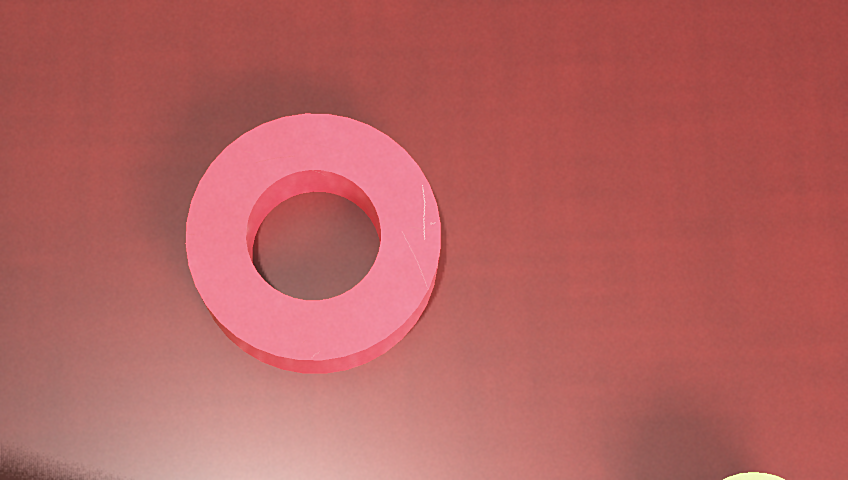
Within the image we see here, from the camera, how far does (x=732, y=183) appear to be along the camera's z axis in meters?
0.407

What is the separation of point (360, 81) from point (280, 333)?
0.074 meters

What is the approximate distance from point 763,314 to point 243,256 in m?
0.129

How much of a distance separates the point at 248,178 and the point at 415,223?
0.041m

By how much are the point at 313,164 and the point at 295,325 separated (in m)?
0.039

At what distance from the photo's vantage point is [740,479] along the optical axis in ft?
1.173

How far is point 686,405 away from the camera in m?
0.393

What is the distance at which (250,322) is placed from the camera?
14.80 inches

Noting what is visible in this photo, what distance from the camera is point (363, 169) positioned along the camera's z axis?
1.265 ft

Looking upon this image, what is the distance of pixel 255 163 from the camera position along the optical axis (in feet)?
1.264

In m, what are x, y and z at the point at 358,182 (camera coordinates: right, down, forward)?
(-0.016, -0.014, 0.385)

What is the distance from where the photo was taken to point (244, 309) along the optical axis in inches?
14.83

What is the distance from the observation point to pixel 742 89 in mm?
413

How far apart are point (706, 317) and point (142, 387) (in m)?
0.140

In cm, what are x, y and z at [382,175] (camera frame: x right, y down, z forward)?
(-1.0, -1.5, 38.5)

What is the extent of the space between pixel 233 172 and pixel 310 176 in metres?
0.019

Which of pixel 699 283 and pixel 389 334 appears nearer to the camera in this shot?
pixel 389 334

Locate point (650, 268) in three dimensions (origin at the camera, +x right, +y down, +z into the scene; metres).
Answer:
(0.056, 0.007, 0.401)

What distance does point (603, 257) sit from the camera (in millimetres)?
402
